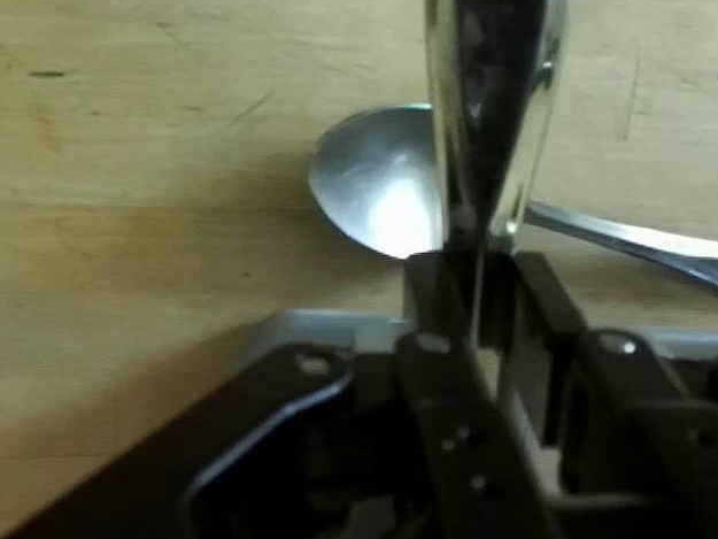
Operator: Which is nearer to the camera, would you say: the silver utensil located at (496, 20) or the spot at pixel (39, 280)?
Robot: the silver utensil located at (496, 20)
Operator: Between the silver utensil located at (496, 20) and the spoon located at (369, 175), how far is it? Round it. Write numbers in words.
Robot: two inches
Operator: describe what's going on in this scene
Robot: a dark jointed gripper is holding a shiny metal piece upright over a light wooden surface with a few scratches. a silver spoon lies on the wood behind it, with its bowl to the left and its handle running off to the right. some grey metal also shows behind the gripper.
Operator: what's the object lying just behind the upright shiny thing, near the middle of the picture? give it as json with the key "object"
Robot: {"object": "metal spoon"}
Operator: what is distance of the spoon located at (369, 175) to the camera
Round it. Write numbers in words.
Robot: eight inches
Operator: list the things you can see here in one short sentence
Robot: there's a dark gripper, a shiny metal piece held upright in it, a silver spoon, some grey metal behind the gripper, and a wooden surface.
